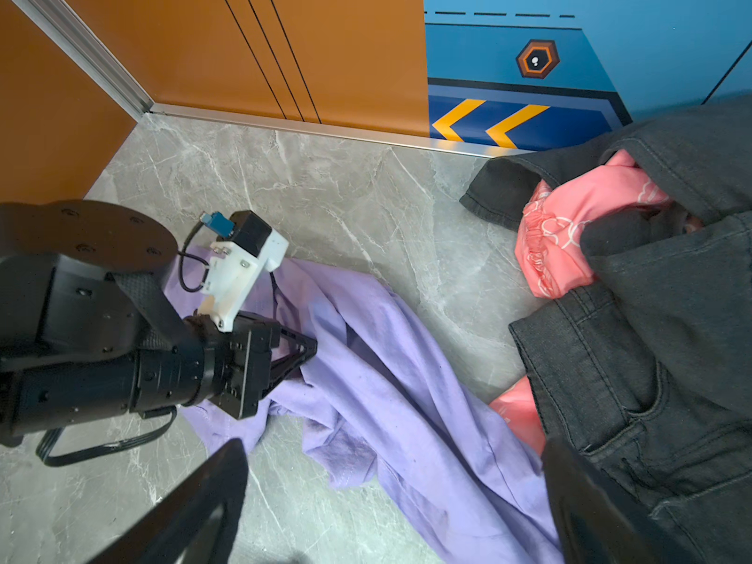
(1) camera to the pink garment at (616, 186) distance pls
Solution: About 30.3 cm.
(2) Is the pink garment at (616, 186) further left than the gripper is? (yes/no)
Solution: No.
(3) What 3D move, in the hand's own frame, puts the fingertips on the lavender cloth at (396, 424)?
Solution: Right: 0.5 cm / down: 17.0 cm / forward: 14.9 cm.
